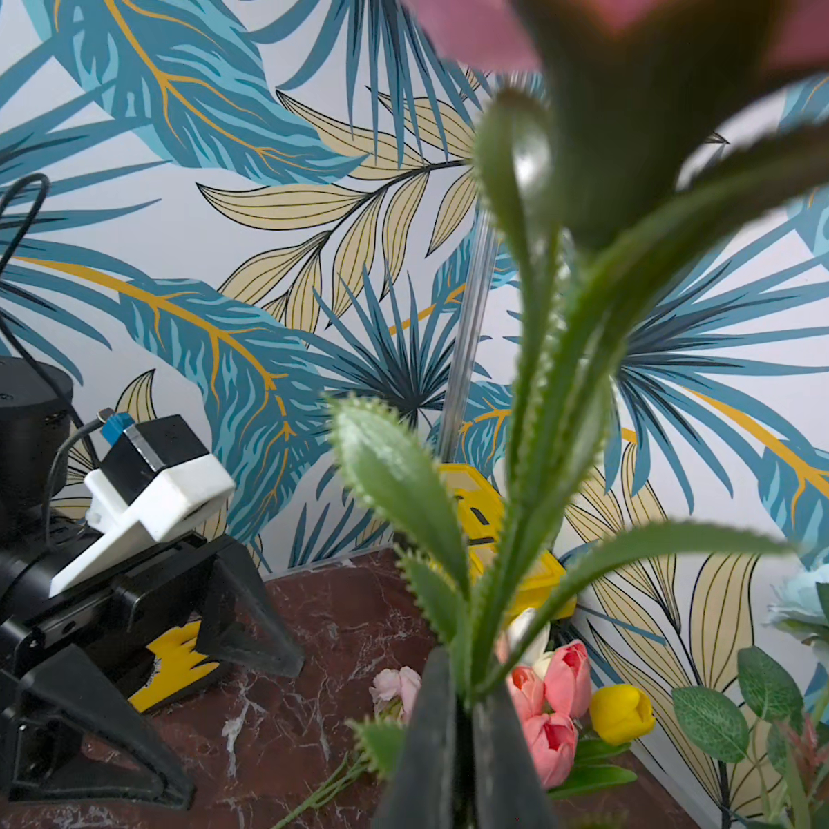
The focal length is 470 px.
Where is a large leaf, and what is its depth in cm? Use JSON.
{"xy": [175, 56], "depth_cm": 53.4}
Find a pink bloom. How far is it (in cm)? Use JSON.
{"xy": [570, 666], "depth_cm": 31.3}
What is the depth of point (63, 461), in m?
0.25
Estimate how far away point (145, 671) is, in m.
0.26
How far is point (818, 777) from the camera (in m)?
0.20
